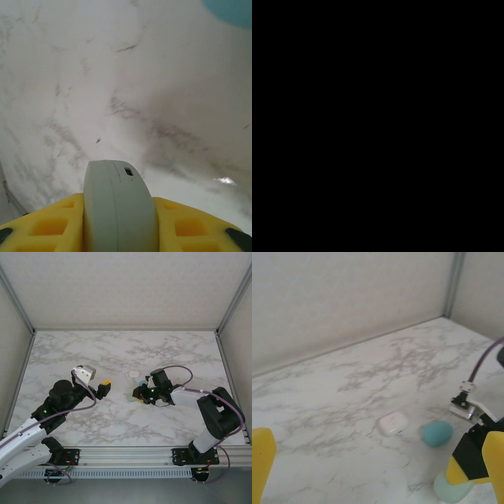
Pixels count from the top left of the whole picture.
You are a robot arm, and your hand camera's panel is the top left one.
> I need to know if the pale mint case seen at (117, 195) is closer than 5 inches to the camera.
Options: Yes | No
Yes
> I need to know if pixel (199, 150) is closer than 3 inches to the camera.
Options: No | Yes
No
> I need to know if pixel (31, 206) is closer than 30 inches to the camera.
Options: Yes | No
Yes
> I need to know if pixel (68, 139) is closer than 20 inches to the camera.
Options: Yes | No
Yes
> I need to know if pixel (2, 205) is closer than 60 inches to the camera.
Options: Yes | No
Yes
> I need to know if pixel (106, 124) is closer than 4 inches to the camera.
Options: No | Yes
No
